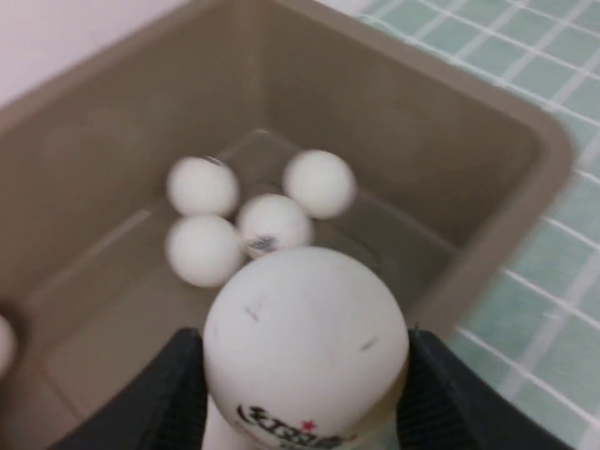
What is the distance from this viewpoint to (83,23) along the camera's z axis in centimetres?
30.8

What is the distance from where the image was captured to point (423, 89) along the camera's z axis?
289 millimetres

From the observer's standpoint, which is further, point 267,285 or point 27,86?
point 27,86

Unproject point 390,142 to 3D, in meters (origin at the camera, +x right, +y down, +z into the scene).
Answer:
(0.052, -0.047, 0.324)

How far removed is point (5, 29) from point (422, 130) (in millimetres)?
216

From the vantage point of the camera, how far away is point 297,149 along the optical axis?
38.4 cm

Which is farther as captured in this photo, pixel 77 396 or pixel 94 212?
pixel 94 212

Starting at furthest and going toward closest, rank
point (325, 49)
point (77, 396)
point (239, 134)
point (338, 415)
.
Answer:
point (239, 134) > point (325, 49) > point (77, 396) > point (338, 415)

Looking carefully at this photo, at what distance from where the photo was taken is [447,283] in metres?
0.22

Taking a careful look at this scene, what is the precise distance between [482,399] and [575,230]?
0.950 ft

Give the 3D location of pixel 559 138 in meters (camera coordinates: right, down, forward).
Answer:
(0.116, -0.039, 0.257)

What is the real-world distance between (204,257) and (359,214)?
10.3 centimetres

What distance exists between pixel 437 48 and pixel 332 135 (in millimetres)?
157

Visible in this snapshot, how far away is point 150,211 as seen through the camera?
1.166 feet

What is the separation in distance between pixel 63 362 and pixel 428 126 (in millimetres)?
229

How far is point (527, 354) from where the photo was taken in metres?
0.29

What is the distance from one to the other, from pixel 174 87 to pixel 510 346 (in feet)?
0.80

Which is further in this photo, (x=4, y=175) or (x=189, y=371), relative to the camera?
(x=4, y=175)

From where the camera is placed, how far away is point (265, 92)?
0.38 meters

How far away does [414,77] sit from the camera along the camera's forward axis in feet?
0.95

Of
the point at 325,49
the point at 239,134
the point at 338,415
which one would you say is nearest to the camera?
the point at 338,415

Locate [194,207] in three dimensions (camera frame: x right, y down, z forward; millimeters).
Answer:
(-63, -10, 337)

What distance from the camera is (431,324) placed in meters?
0.21
